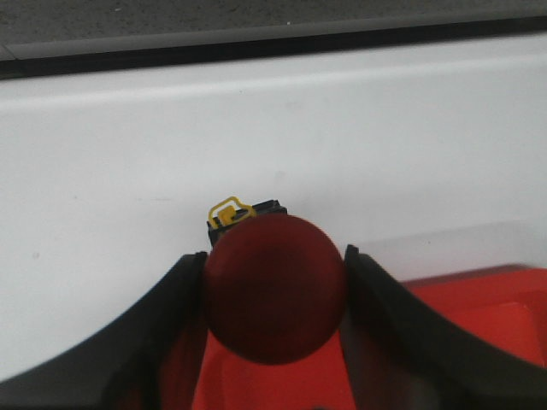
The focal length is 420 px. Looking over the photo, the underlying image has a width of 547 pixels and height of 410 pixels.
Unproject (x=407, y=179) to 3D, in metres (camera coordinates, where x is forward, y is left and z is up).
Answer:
(0.296, -0.094, 0.004)

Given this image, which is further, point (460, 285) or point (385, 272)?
point (460, 285)

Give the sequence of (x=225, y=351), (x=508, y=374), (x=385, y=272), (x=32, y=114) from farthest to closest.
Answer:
(x=32, y=114)
(x=225, y=351)
(x=385, y=272)
(x=508, y=374)

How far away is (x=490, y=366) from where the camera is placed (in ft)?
0.214

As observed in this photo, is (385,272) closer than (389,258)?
Yes

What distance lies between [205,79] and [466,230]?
0.209m

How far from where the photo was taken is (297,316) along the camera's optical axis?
0.102 meters

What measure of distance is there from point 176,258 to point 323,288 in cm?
18.5

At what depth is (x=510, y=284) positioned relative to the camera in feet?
0.864

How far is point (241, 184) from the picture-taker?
284 millimetres

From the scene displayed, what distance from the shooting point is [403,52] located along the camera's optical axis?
0.311m

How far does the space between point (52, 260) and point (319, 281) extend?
0.218 metres

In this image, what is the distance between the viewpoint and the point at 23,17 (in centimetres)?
20.2

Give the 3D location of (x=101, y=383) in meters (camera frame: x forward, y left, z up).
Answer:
(0.061, 0.025, -0.028)

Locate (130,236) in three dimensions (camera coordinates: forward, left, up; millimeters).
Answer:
(270, 92, -32)

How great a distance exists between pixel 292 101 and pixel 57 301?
199mm

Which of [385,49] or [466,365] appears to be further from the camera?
[385,49]

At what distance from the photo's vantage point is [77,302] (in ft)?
0.855

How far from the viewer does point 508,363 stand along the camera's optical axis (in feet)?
0.218

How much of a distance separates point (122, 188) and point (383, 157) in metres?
0.179

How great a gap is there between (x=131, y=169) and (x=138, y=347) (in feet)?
0.719

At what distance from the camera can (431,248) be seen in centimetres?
28.8

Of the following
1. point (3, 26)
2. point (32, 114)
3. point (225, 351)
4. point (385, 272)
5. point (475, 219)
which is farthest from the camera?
point (475, 219)
